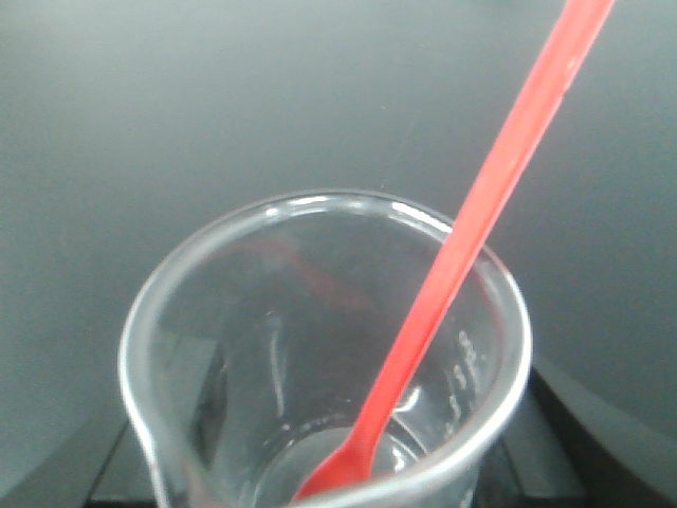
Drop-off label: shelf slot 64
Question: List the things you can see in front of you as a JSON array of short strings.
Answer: ["clear cup", "red plastic utensil", "dark grey surface", "gripper fingers"]

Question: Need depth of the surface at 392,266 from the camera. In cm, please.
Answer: 11.1

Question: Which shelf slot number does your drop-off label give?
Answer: The label gives shelf slot 64.

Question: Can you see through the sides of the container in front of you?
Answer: Yes, it's transparent.

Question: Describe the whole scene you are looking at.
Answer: A clear, round cup is close to the camera at the bottom of the view, with a long red plastic utensil leaning inside it and sticking out towards the upper right. Behind it is a plain dark grey surface, and dark parts of the gripper show at the bottom on either side of the cup.

